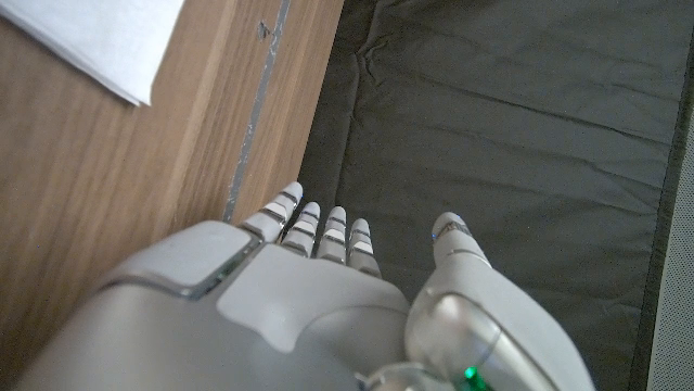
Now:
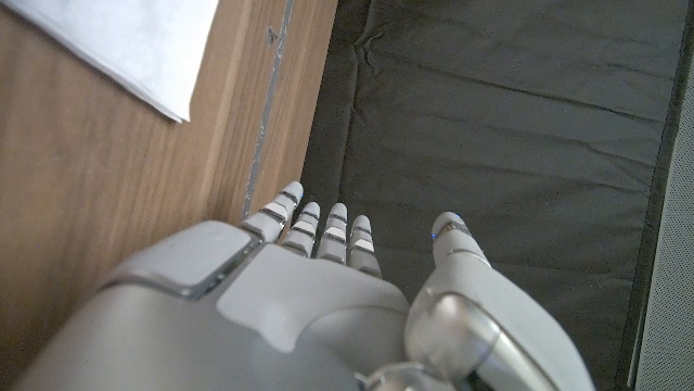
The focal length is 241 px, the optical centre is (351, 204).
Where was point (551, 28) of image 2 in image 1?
[555, 46]
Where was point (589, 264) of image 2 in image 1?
[594, 288]
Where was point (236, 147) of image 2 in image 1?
[218, 144]
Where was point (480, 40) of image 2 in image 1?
[484, 55]
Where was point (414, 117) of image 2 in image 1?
[415, 129]
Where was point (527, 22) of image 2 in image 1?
[531, 39]
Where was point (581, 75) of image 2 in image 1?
[586, 94]
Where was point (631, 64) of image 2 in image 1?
[636, 85]
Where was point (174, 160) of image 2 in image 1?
[131, 149]
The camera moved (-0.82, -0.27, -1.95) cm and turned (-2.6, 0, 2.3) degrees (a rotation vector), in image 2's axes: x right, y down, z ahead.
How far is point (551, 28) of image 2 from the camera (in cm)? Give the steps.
In image 1: (555, 46)
Lens distortion: small, but non-square pixels can throw off triangulation
Depth by eye: about 55.9 cm
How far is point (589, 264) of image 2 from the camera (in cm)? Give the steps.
In image 1: (594, 288)
Lens distortion: small
Corrected for the turn = (594, 288) rotated by (2.6, 0, -2.3) degrees = (594, 266)
Disparity in x = 594 - 589 = 5 px, too small to triangulate
Depth by eye: about 57.0 cm
